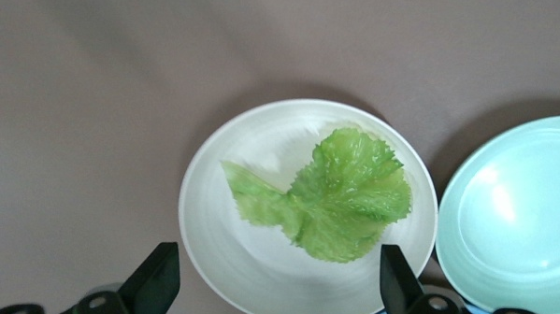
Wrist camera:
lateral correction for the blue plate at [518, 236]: Right
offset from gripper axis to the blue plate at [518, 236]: 0.211 m to the right; 0.053 m down
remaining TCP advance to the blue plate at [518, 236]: 0.167 m
